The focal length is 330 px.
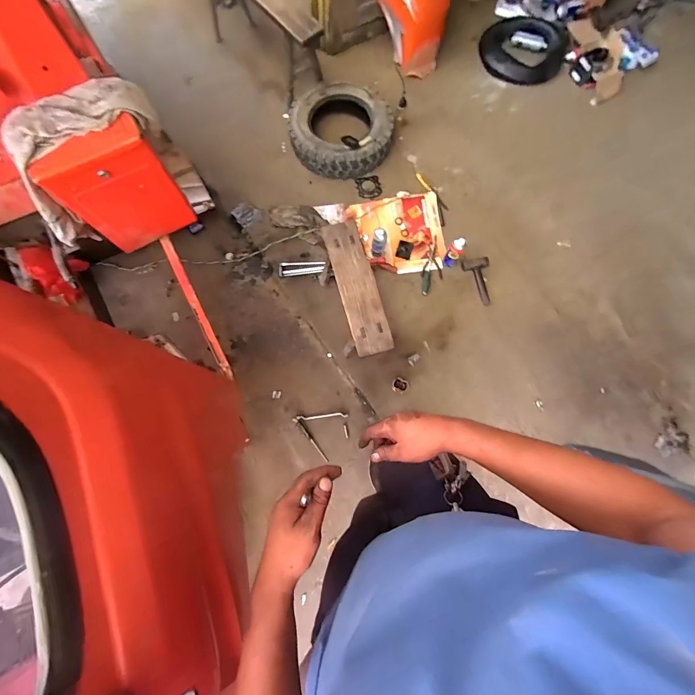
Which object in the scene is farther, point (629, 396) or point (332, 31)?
point (332, 31)

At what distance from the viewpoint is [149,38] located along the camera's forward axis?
191.8 cm

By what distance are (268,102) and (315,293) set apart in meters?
1.48

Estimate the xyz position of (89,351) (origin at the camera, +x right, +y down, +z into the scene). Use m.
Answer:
(-0.290, 0.005, 0.372)

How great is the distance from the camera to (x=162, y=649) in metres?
0.33

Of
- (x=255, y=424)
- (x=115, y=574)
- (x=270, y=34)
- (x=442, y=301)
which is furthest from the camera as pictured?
(x=270, y=34)

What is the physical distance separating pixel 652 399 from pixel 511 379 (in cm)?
57.0

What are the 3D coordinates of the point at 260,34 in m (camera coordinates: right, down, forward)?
(-0.545, -1.952, 2.067)

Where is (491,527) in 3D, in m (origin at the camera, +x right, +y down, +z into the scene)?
(0.143, 0.179, 0.329)

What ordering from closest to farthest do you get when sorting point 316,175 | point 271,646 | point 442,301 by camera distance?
1. point 271,646
2. point 442,301
3. point 316,175

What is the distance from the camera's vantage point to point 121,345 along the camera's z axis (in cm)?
42.0

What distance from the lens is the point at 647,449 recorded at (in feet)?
4.62

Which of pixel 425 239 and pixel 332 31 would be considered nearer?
pixel 425 239

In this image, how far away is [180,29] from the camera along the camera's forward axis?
1870mm

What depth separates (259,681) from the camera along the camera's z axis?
0.33m

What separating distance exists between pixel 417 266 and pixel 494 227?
1.761ft

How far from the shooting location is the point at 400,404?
4.592 ft

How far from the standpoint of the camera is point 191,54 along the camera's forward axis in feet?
6.40

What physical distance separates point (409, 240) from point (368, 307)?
0.61m

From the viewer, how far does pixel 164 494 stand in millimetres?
401

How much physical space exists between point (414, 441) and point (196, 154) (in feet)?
8.77

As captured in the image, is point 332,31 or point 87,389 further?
point 332,31

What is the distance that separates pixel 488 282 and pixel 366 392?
0.79m
